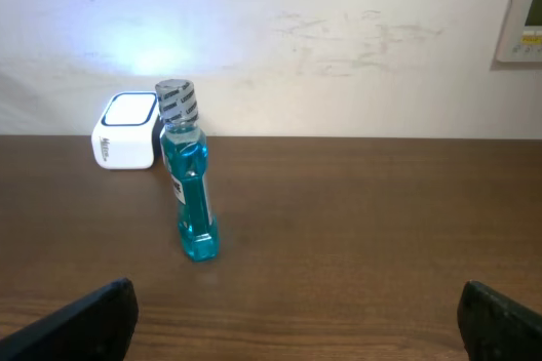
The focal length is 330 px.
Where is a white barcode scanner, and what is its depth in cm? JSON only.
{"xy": [128, 126], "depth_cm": 49.7}
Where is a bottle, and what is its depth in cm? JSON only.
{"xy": [183, 139], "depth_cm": 27.8}
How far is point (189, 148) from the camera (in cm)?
28.0
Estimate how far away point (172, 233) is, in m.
0.381
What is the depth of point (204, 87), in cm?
59.4
